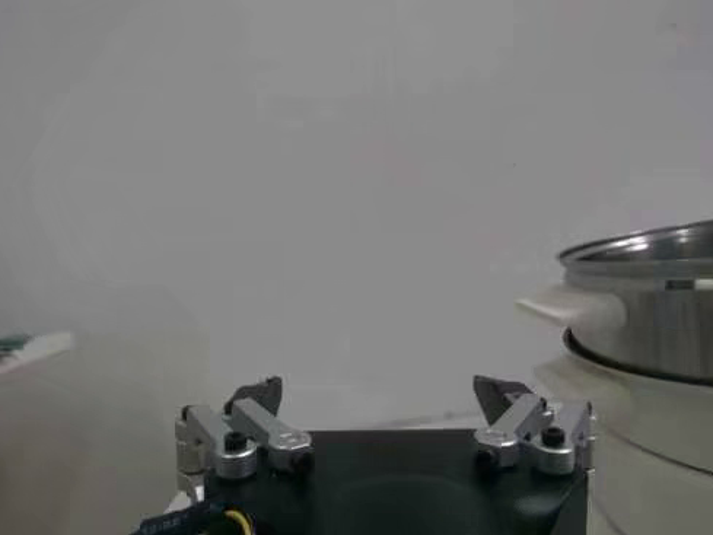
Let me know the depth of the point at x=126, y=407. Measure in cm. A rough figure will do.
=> 66 cm
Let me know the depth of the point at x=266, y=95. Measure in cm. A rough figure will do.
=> 62 cm
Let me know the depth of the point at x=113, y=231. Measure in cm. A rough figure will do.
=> 64 cm
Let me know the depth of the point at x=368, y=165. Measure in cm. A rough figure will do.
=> 63 cm
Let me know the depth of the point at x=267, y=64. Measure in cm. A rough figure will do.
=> 62 cm
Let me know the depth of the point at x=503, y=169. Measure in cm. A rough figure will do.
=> 63 cm
